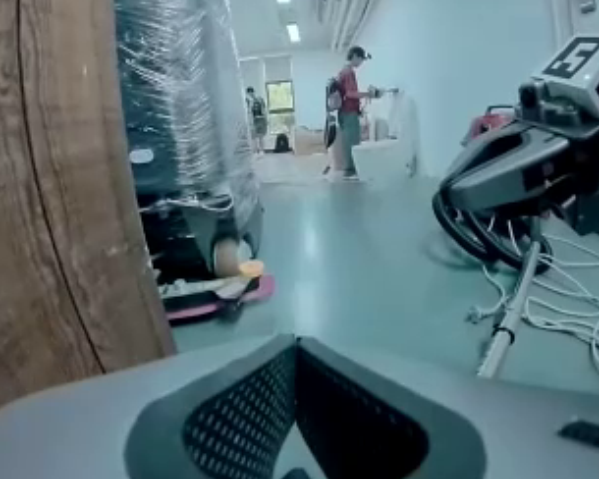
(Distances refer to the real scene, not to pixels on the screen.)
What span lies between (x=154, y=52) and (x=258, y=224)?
63.2 centimetres

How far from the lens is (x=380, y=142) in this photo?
9.723 ft

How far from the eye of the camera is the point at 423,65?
2327mm

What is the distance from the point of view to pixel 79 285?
0.425 feet

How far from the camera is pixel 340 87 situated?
3146 mm

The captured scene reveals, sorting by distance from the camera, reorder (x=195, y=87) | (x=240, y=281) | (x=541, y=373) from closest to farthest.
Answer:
(x=541, y=373) < (x=195, y=87) < (x=240, y=281)

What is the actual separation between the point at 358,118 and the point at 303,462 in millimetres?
3438

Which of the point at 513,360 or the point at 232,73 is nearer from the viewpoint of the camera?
the point at 513,360

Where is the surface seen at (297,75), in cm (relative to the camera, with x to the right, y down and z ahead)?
(-2.8, -267.2, 436.1)

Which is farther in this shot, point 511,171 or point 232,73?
point 232,73

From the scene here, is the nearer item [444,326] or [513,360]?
[513,360]

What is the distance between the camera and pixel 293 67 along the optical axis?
14.202ft

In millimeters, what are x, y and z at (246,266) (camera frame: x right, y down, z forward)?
(-126, 65, 703)

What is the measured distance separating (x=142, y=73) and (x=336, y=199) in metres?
1.306

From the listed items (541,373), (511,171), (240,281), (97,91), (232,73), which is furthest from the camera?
(232,73)

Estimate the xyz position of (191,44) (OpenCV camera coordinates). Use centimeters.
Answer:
(-23.4, -41.3, 52.6)

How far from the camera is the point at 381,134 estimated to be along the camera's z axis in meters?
3.447

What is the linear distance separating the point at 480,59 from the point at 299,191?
1.444m

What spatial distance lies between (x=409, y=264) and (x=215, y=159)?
635 mm

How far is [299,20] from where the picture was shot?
3.954 meters

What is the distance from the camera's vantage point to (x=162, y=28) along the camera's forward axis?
480 millimetres

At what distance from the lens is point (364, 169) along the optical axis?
301.4 cm

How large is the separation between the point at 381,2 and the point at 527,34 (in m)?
2.876
